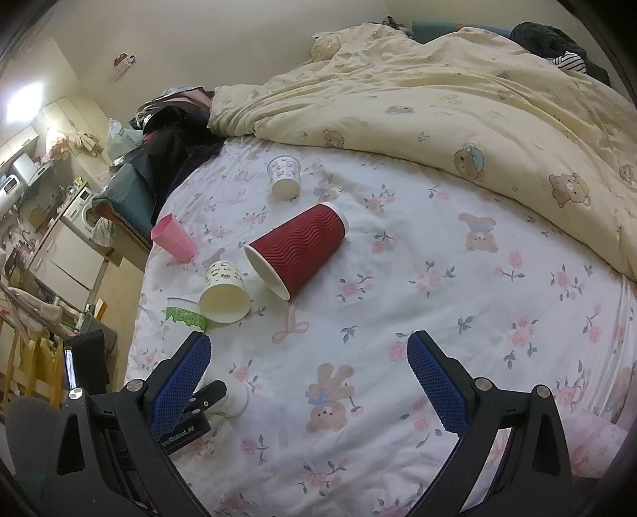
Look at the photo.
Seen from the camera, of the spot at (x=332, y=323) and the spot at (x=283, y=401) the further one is the spot at (x=332, y=323).
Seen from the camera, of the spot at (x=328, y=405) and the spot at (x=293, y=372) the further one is the spot at (x=293, y=372).
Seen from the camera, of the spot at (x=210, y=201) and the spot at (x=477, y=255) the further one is the spot at (x=210, y=201).
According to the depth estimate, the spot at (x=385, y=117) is 36 cm from the camera.
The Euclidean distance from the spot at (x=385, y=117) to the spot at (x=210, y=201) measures 45 cm.
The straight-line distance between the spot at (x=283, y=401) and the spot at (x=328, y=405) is 5 cm.
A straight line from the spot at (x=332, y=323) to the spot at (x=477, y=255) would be 19 cm long.
